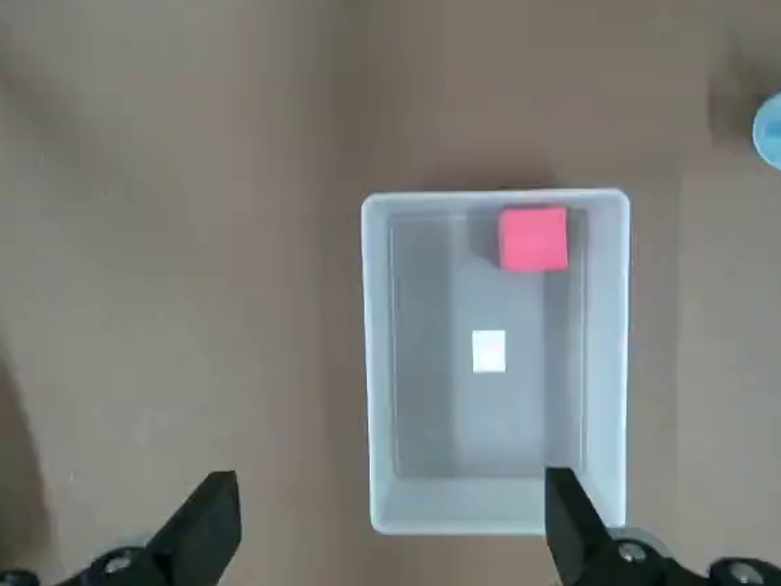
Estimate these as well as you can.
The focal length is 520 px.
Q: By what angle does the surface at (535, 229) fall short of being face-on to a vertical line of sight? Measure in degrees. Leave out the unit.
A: 3
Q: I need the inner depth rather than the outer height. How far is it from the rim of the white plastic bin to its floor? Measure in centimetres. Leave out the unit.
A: 10
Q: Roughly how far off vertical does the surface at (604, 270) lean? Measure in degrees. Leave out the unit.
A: 2
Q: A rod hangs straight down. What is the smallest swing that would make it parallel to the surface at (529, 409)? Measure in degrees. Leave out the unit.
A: 90
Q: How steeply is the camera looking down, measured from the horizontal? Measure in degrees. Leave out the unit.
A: 82
